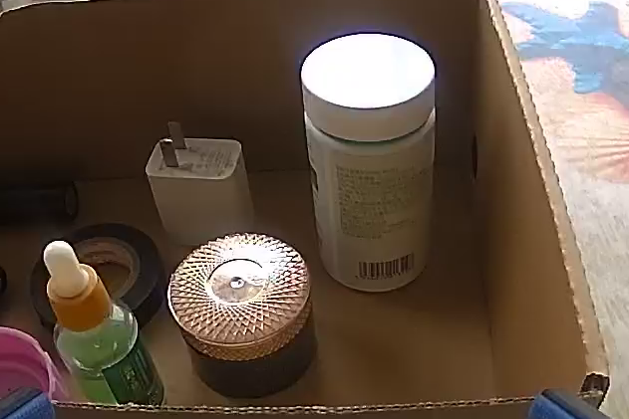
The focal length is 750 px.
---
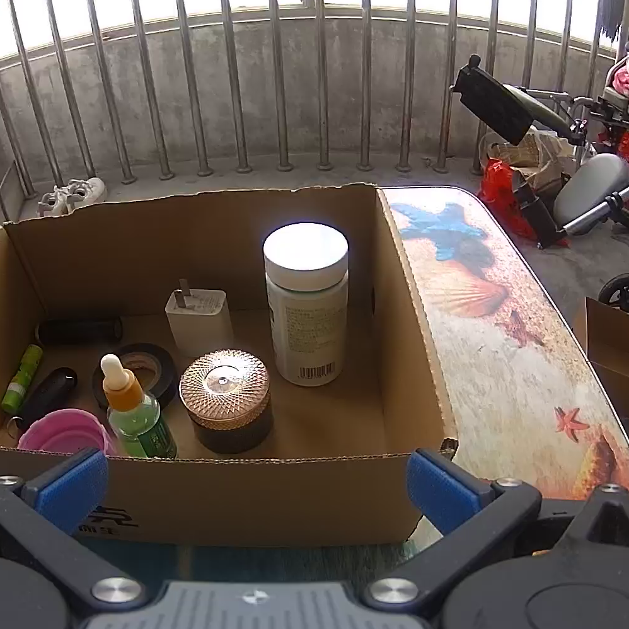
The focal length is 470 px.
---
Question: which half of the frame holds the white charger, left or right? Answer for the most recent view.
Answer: Left

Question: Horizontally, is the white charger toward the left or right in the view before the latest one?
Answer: Left

